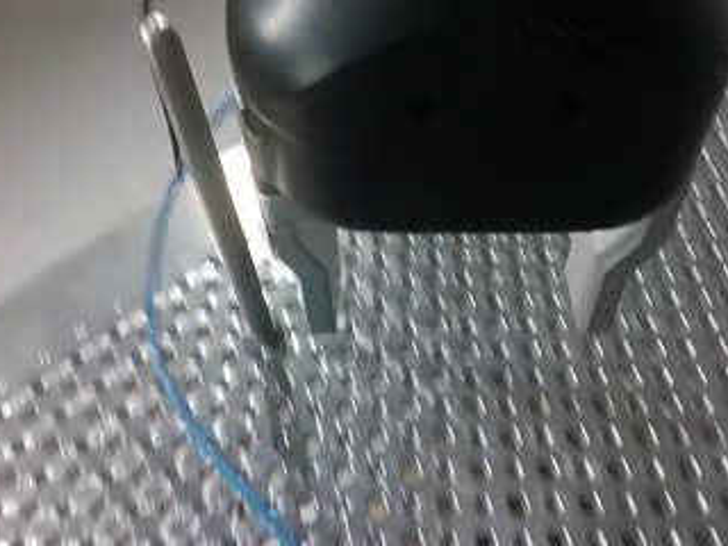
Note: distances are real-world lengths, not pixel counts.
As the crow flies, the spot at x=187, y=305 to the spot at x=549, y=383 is 0.180 m.
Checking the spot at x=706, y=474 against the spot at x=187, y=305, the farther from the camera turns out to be the spot at x=187, y=305.
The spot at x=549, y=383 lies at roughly 0.306 m from the camera.
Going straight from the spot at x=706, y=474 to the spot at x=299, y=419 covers 0.172 m.
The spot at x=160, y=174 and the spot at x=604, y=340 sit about 0.267 m from each other.
